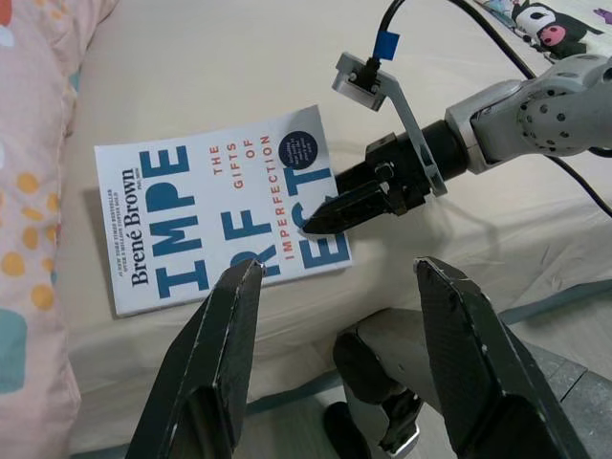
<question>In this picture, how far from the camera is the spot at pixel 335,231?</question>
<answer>32.0 centimetres</answer>
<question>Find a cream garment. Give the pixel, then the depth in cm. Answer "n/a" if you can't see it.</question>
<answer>n/a</answer>
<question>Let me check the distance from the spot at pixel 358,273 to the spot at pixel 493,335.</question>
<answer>24.8 centimetres</answer>
